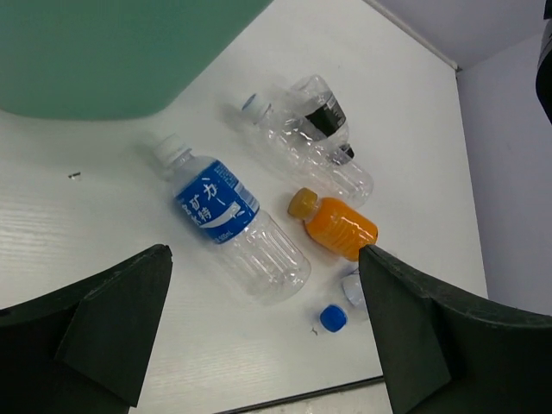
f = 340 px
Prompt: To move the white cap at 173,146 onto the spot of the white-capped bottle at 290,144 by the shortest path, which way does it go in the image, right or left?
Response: right

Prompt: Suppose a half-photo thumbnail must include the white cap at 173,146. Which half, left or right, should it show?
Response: left

